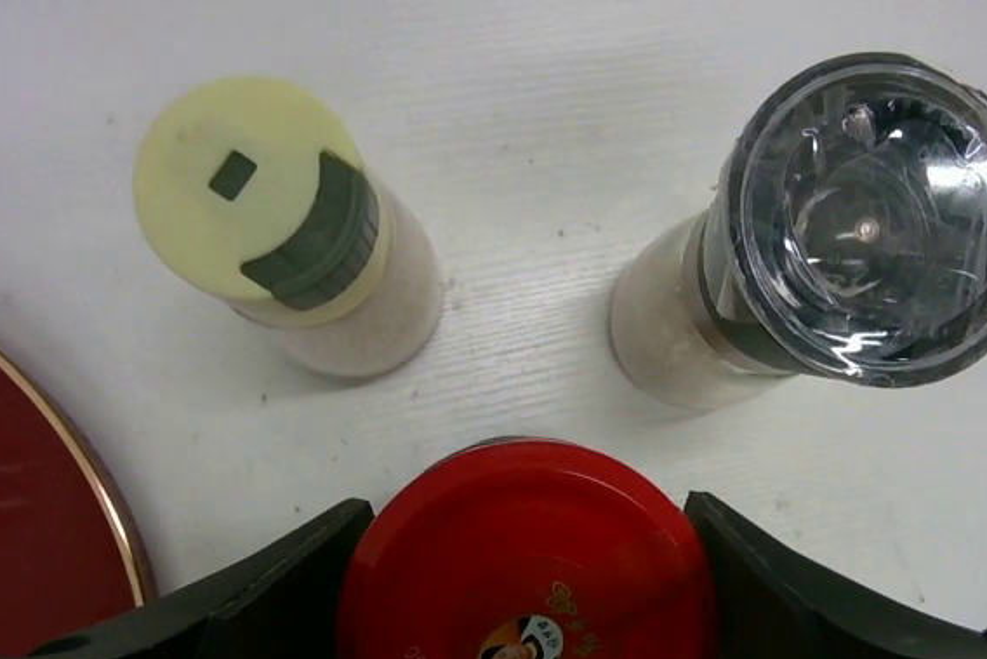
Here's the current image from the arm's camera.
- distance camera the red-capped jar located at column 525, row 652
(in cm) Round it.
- 11 cm
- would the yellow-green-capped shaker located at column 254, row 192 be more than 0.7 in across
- yes
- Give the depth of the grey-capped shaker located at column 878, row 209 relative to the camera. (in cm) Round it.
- 12 cm
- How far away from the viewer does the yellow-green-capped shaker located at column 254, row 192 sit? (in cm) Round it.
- 14 cm
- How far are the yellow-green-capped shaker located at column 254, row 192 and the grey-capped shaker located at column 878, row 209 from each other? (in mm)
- 122 mm
